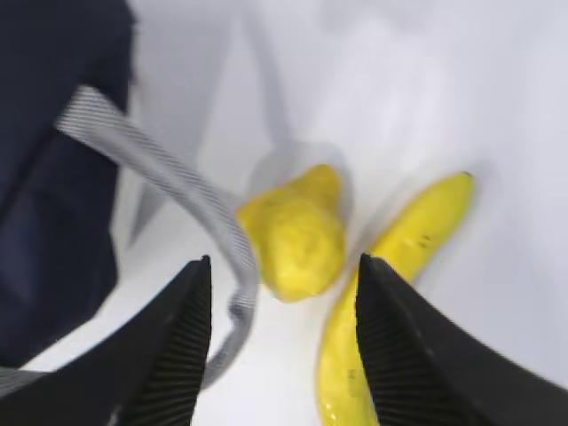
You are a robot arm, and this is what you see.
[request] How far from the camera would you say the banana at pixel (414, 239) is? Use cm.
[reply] approximately 27.2 centimetres
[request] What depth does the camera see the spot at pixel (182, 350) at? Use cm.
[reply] approximately 9.2 centimetres
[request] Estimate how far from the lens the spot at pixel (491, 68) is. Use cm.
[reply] approximately 29.3 centimetres
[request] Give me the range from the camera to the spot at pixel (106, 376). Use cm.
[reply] approximately 6.8 centimetres
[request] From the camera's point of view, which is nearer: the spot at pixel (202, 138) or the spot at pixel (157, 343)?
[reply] the spot at pixel (157, 343)
